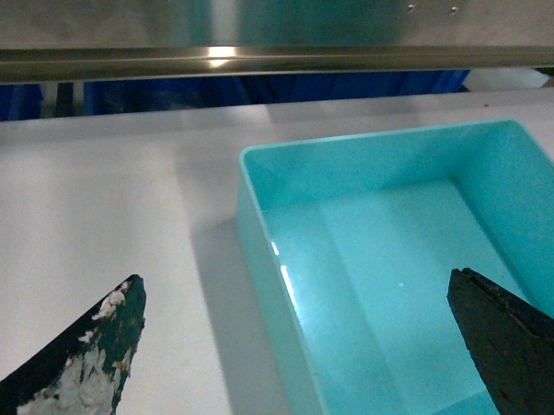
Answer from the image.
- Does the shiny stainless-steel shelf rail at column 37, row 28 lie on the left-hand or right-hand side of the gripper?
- Left.
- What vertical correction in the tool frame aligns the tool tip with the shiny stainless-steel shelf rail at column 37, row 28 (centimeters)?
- 4.2 centimetres up.
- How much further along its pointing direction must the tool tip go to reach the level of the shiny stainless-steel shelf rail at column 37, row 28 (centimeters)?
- ~23.2 centimetres.
